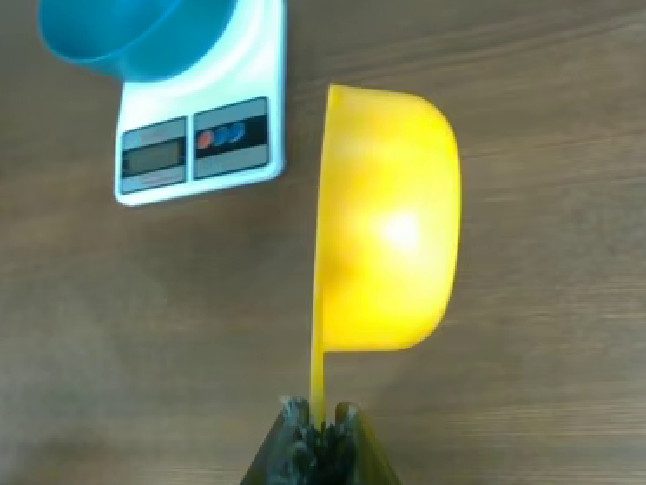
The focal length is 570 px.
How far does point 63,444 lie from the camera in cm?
43.5

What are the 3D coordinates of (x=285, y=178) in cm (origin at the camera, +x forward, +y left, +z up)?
(42.2, 2.8, 4.8)

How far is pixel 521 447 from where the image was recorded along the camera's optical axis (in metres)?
0.308

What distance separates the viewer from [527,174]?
349 mm

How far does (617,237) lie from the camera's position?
1.042 feet

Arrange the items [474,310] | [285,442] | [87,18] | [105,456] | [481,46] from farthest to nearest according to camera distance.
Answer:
[87,18], [105,456], [481,46], [474,310], [285,442]

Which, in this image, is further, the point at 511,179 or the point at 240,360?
the point at 240,360

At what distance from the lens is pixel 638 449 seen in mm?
286

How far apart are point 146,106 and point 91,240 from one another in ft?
0.407

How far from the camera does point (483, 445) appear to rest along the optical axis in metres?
0.316

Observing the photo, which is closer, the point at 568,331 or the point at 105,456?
the point at 568,331

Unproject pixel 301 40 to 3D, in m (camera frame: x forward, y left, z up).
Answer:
(0.455, 0.018, 0.165)

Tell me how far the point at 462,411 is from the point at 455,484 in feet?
0.129

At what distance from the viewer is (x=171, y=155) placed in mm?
451

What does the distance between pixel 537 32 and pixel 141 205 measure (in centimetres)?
33.3

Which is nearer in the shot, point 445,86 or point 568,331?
point 568,331

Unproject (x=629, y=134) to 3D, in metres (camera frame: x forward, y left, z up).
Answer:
(0.330, -0.183, 0.064)

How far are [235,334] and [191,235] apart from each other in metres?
0.091

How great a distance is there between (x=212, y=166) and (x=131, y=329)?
142 mm

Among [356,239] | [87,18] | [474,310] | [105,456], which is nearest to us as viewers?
[356,239]

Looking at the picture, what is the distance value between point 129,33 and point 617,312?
0.437 metres

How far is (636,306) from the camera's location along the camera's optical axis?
304 mm

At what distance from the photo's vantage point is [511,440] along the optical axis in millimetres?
311
